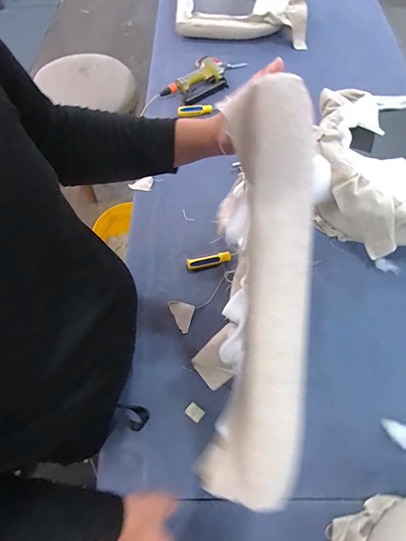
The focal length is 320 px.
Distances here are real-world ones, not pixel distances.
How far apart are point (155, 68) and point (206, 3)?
445 mm

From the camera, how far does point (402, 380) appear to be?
692 millimetres

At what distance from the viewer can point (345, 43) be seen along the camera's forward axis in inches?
57.87

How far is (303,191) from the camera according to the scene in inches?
12.43

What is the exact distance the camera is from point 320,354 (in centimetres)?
73.5

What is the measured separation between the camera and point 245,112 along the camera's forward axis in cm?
31.3

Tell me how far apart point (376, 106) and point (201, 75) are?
0.586 metres

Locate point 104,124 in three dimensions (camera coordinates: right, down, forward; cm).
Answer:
(-13.5, -20.0, 43.7)

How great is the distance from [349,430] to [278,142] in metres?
0.624

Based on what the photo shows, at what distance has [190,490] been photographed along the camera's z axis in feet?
1.944

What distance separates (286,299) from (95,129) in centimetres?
34.1

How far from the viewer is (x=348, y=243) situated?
0.876m

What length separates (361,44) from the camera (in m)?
1.425

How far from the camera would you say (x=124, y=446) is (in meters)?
0.624

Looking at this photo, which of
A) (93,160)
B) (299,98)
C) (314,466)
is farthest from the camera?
(314,466)

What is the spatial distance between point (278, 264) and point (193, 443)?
18.94 inches

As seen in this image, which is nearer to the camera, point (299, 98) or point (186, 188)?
point (299, 98)

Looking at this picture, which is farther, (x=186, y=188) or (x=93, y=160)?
(x=186, y=188)

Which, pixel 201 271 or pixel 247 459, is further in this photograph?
pixel 201 271

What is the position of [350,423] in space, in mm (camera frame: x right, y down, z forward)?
(309, 321, 671)

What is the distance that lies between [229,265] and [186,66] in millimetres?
909

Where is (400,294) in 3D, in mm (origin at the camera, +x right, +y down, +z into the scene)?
(489, 60, 792)

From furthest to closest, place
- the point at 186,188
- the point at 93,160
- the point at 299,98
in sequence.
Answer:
the point at 186,188
the point at 93,160
the point at 299,98
